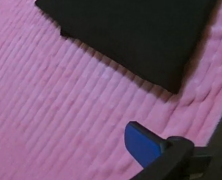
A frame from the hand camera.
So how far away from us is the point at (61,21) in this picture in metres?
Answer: 0.483 metres
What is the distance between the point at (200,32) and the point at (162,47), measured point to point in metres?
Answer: 0.069 metres
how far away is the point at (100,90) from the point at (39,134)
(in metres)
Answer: 0.131 metres
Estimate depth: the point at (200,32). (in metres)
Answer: 0.385 metres
